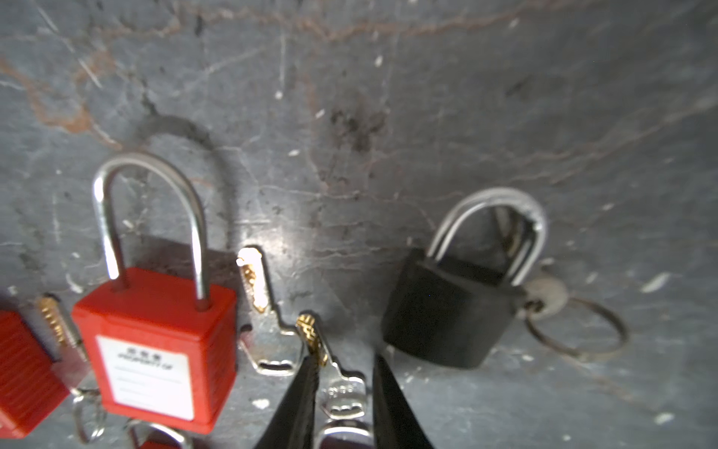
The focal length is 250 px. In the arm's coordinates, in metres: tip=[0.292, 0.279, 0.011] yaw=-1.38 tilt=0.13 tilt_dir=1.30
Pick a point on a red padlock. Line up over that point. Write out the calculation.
Red padlock: at (158, 328)
Going straight down, the gripper lands at: (341, 361)
Error right in the picture ≈ -0.048 m
Error up in the picture ≈ 0.032 m
Picture right, in the arm's axes = (cos(yaw), sin(yaw)) = (cos(-1.38), sin(-1.38)) = (0.190, -0.982)
Picture up, in the arm's axes = (-sin(yaw), cos(yaw)) = (0.982, 0.190)
Move = error right × picture right + error up × picture up = -0.048 × (0.190, -0.982) + 0.032 × (0.982, 0.190) = (0.022, 0.053) m
Goal = tip + move = (0.292, 0.279) + (0.022, 0.053) = (0.314, 0.332) m
Length of the move = √(0.022² + 0.053²) = 0.057 m
Already lined up (within 0.02 m)? 0.057 ≥ 0.02, so no
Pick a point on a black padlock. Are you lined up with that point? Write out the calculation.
Black padlock: at (454, 301)
Going straight down, the gripper lands at: (341, 361)
Error right in the picture ≈ 0.031 m
Error up in the picture ≈ 0.040 m
Picture right, in the arm's axes = (cos(yaw), sin(yaw)) = (cos(-1.38), sin(-1.38)) = (0.190, -0.982)
Picture up, in the arm's axes = (-sin(yaw), cos(yaw)) = (0.982, 0.190)
Move = error right × picture right + error up × picture up = 0.031 × (0.190, -0.982) + 0.040 × (0.982, 0.190) = (0.045, -0.023) m
Goal = tip + move = (0.292, 0.279) + (0.045, -0.023) = (0.337, 0.256) m
Length of the move = √(0.045² + (-0.023)²) = 0.051 m
Lined up (within 0.02 m)? 0.051 ≥ 0.02, so no
